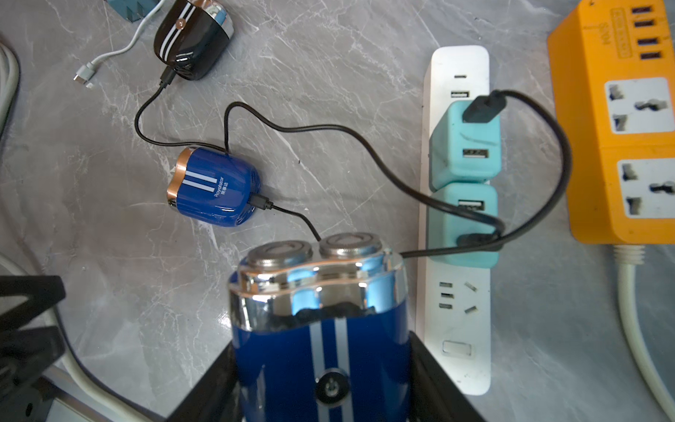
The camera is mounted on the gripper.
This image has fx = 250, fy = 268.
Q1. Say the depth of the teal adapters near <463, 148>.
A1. ~13.3 centimetres

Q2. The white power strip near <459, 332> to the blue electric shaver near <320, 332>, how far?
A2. ~13.7 centimetres

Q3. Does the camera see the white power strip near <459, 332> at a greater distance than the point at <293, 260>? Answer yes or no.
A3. yes

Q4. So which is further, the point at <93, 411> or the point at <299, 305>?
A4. the point at <93, 411>

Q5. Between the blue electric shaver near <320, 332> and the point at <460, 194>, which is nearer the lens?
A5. the blue electric shaver near <320, 332>

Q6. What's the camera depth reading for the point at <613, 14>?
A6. ~17.2 centimetres

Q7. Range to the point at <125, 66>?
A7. ~25.2 centimetres

